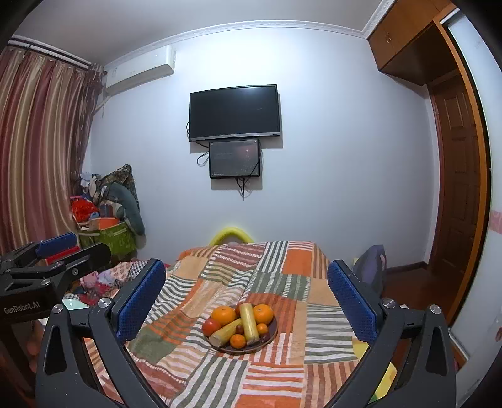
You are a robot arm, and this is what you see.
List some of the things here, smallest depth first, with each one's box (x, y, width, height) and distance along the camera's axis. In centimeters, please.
patchwork cloth: [126, 241, 232, 167]; 32.4 cm
orange fruit: [230, 334, 16, 15]; 36.6 cm
yellow corn cob piece: [209, 319, 33, 28]; 36.6 cm
yellow corn cob piece: [239, 303, 20, 43]; 37.7 cm
orange fruit: [202, 318, 20, 19]; 40.5 cm
orange fruit: [257, 323, 11, 12]; 40.6 cm
brown round plate: [205, 315, 73, 40]; 42.9 cm
orange fruit: [253, 304, 21, 21]; 44.8 cm
orange fruit: [211, 306, 26, 21]; 44.9 cm
white air conditioner: [106, 45, 70, 51]; 129.0 cm
black wall-mounted television: [189, 85, 91, 56]; 135.6 cm
black small monitor: [209, 139, 52, 40]; 142.5 cm

